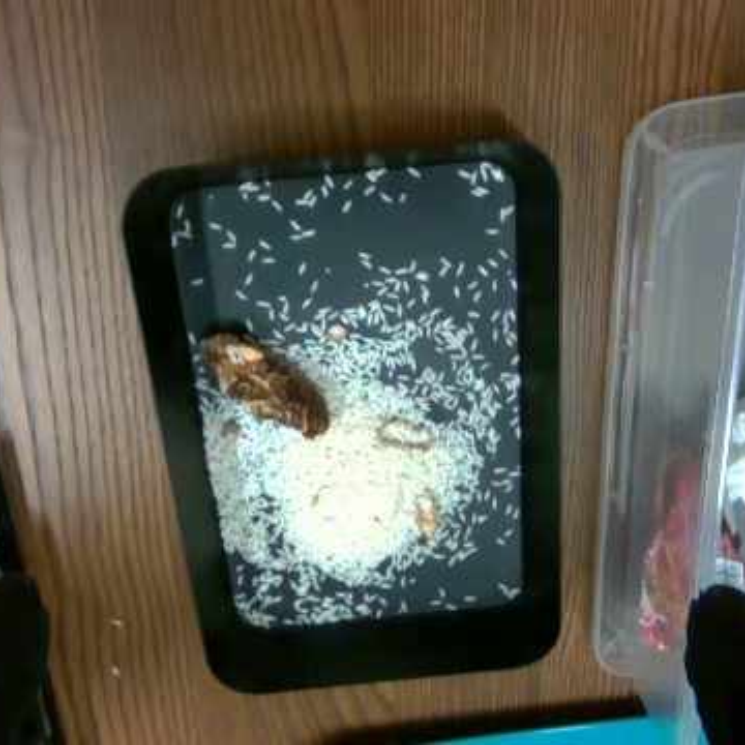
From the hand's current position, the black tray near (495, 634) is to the right.
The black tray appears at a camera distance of 39.4 centimeters.
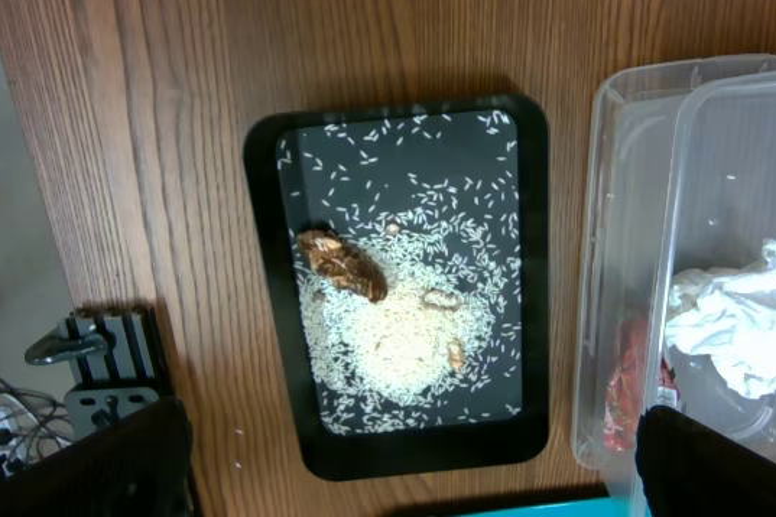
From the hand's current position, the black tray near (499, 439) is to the right.
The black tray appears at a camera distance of 39.4 centimeters.
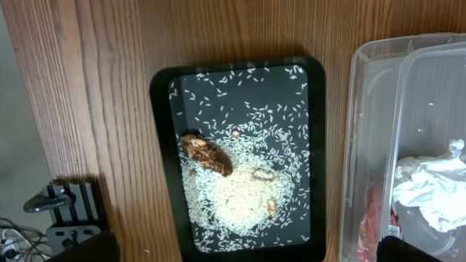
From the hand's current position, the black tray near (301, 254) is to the right.
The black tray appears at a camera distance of 39.4 centimeters.
